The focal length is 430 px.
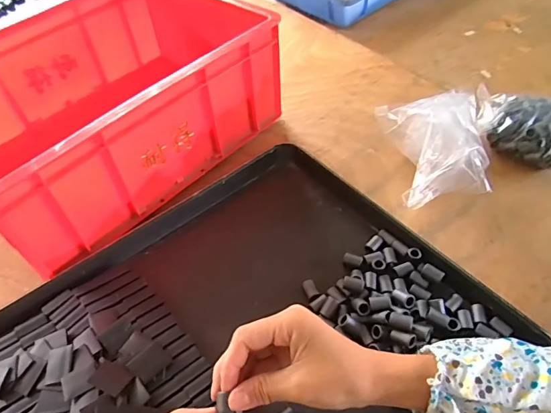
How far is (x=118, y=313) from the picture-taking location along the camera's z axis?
1.427 feet

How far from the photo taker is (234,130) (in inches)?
23.07

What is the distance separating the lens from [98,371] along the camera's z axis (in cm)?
37.9

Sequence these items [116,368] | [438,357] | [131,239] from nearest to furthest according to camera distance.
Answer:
[438,357] → [116,368] → [131,239]

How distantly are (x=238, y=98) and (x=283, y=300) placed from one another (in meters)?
0.273

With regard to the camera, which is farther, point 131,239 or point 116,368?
point 131,239

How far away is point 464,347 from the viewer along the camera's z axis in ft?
1.051

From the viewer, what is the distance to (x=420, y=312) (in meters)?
0.421

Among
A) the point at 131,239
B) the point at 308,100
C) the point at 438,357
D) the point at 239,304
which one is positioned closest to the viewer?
the point at 438,357

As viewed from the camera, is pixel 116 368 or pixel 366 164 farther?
pixel 366 164

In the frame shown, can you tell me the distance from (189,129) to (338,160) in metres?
0.202

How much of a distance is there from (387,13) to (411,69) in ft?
0.657

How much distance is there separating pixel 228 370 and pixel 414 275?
0.235 metres

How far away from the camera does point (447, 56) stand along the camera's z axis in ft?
2.431

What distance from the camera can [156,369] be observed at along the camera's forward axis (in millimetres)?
389

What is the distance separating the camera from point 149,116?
1.544 ft

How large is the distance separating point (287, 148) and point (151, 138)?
178 millimetres

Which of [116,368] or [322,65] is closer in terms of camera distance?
[116,368]

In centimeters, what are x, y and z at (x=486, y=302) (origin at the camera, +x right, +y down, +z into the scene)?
(20.9, 9.6, 42.2)

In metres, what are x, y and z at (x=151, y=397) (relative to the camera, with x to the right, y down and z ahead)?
(-0.112, 0.171, 0.371)

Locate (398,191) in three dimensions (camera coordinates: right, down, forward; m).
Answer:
(0.153, -0.018, 0.540)

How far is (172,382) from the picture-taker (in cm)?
38.4

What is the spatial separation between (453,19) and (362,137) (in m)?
0.380
